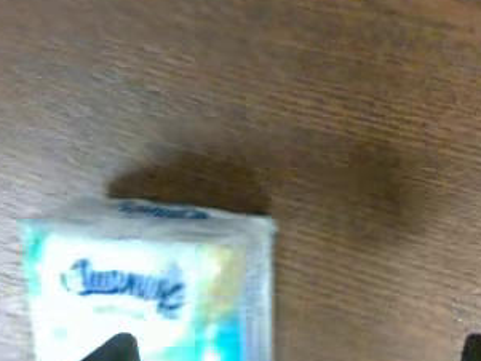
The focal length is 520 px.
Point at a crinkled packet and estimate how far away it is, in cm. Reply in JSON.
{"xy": [146, 269], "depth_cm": 10.7}
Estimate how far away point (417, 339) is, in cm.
12.3
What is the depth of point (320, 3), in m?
0.11
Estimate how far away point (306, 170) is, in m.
0.12
